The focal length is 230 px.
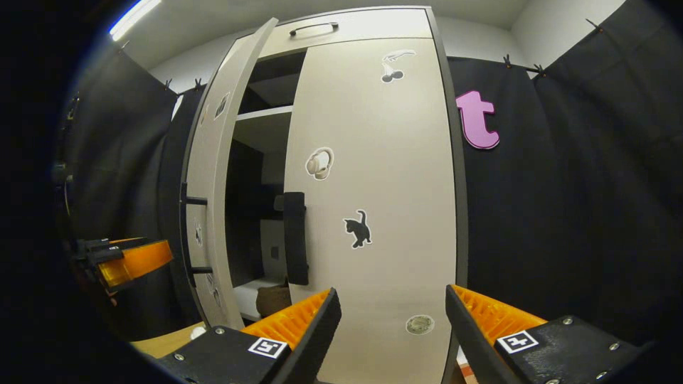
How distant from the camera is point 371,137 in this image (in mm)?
305

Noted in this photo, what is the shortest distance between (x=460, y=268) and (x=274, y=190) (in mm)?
536

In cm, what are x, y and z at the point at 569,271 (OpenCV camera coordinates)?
(77.4, 34.8, 44.5)

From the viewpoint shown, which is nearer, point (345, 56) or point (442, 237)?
point (442, 237)

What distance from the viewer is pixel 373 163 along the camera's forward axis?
30.1 centimetres

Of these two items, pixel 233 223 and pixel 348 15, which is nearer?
pixel 348 15

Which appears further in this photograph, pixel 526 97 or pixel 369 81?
pixel 526 97

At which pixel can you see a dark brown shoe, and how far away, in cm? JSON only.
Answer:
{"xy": [274, 297], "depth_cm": 36.5}

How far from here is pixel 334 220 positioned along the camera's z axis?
1.002 feet

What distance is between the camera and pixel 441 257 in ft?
0.88

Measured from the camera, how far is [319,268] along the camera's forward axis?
30.5 cm

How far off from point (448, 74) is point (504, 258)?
26.16 inches

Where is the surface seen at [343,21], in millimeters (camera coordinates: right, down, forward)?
(-20, -405, 355)

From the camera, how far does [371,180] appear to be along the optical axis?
29.9 cm

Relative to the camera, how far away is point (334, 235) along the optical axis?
0.996ft

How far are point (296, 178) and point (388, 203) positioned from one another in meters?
0.14

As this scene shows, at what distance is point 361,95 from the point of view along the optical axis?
31.6cm

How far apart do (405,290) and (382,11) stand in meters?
0.60
